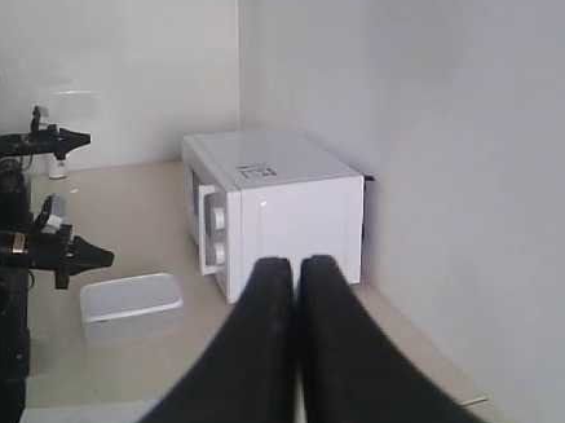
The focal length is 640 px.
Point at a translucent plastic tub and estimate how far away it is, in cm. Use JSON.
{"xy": [132, 307], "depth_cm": 116.7}
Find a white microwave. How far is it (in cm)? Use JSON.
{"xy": [274, 203], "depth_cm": 123.6}
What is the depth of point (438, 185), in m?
1.072
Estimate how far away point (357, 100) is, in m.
1.317
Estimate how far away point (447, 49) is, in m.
1.004
